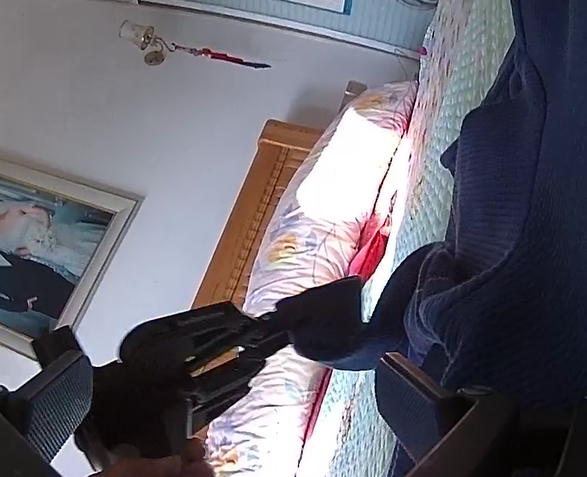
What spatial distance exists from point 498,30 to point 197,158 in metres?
1.906

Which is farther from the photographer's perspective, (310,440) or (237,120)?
(237,120)

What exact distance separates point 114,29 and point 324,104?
1.162m

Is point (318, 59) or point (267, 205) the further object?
point (318, 59)

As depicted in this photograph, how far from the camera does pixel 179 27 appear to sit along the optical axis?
2.601 metres

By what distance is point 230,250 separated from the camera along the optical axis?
6.021ft

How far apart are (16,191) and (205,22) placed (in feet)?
4.179

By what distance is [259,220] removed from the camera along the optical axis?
1.892 meters

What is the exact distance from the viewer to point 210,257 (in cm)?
200.0

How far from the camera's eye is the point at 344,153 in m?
1.562

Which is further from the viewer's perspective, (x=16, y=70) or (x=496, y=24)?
(x=16, y=70)

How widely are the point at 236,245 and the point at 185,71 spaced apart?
3.452 ft

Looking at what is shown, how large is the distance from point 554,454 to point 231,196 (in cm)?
207.7

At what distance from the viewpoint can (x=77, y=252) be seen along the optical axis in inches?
77.13

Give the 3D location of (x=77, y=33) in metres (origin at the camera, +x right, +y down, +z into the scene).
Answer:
(-1.098, -1.062, 2.565)

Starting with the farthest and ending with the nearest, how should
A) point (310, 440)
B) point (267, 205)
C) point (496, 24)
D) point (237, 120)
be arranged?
point (237, 120) > point (267, 205) > point (310, 440) > point (496, 24)

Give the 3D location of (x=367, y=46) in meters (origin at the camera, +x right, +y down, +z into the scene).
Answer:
(0.374, -0.938, 2.605)

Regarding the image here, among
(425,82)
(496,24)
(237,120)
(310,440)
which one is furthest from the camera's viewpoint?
(237,120)

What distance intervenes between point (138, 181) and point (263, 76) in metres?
0.781

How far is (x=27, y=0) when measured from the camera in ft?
8.363

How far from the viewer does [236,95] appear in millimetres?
2398

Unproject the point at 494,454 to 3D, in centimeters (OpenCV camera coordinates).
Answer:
(3.2, 3.3, 7.8)

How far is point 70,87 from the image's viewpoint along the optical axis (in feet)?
7.780
